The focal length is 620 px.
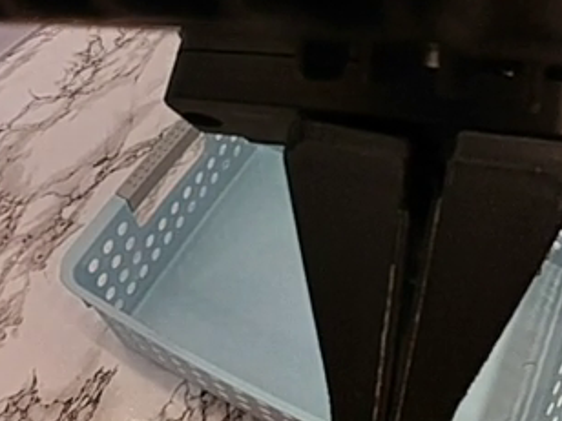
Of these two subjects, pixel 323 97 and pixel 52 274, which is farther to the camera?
pixel 52 274

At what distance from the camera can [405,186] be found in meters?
0.091

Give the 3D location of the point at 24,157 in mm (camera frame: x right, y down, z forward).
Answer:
(-219, -42, 495)

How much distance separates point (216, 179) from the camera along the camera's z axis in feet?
1.452

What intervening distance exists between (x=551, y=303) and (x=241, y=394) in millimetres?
225

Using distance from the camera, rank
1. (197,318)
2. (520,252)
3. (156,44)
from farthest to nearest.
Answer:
(156,44)
(197,318)
(520,252)

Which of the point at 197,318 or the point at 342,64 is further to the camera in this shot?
the point at 197,318

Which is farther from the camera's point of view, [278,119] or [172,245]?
[172,245]

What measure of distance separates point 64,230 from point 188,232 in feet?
0.330

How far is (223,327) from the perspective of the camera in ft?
1.310

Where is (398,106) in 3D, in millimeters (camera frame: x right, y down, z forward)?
(18, -16, 91)

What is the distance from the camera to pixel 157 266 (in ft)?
1.352

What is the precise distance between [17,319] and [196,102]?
0.362 meters

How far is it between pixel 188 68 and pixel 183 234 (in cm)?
32.8

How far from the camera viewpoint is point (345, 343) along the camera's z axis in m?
0.096

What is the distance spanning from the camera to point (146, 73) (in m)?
0.549

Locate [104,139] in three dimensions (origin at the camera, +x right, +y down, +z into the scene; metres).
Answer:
(-0.149, -0.058, 0.503)

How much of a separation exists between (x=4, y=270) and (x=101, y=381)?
121 millimetres

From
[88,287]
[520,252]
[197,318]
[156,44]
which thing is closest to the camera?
[520,252]

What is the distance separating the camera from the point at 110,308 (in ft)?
1.089

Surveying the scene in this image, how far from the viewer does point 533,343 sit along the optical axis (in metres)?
0.380

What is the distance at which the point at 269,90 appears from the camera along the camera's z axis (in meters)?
0.099
